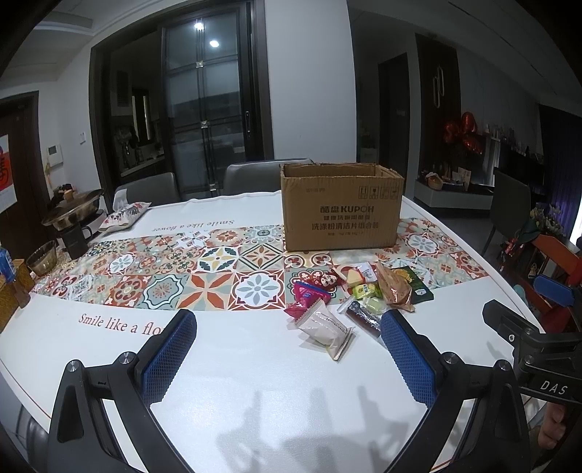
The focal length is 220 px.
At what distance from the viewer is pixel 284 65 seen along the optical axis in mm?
1121

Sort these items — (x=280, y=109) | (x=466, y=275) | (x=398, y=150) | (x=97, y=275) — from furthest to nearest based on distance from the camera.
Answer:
(x=398, y=150) > (x=280, y=109) > (x=97, y=275) > (x=466, y=275)

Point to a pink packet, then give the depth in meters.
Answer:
[309,293], 0.295 meters

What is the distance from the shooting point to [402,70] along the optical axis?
1.95m

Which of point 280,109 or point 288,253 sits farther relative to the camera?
point 280,109

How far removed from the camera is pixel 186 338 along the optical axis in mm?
90

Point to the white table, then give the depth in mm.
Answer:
(255, 382), 220 mm

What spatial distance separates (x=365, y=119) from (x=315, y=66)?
2.65m

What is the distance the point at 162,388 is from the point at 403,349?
0.10 meters

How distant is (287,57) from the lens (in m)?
1.09

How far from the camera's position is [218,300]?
1.116ft

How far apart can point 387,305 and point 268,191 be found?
2.195ft

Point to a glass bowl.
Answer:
[42, 253]

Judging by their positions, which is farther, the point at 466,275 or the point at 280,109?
the point at 280,109

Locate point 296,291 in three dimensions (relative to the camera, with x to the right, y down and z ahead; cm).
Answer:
(1.2, 6.3, 32.0)

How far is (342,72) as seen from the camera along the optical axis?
1.15m

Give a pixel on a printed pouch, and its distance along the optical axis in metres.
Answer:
[126, 215], 0.620 metres

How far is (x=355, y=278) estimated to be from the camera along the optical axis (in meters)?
0.35

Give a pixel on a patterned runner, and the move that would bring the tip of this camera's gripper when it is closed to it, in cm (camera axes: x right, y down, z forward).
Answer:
(164, 269), offset (-26.1, 1.2, 28.8)

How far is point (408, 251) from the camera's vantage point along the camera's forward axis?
1.400ft

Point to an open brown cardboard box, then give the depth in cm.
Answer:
(342,207), 39.5 cm

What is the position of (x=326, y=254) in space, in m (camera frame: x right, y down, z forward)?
(0.074, 0.015, 0.437)

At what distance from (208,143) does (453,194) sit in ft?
8.29
